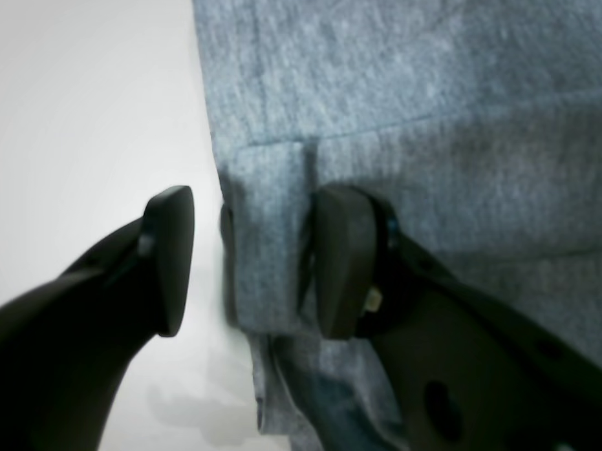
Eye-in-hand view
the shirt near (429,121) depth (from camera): 12.2 cm
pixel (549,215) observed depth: 12.3 cm
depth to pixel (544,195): 12.3 cm
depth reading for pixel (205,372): 15.5 cm
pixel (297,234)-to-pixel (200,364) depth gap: 3.3 cm
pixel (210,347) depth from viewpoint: 15.3 cm
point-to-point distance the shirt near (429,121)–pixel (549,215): 5.0 cm
